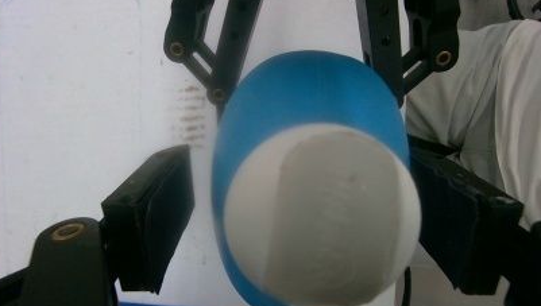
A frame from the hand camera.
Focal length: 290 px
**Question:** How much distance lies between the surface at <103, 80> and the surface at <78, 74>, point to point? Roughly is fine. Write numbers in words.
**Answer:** Three centimetres

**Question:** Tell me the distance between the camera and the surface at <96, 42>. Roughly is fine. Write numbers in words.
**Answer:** Thirty-four centimetres

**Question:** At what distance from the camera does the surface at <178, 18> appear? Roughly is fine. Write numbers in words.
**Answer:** Nine centimetres

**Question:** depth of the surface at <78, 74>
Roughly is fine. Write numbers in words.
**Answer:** Thirty-four centimetres

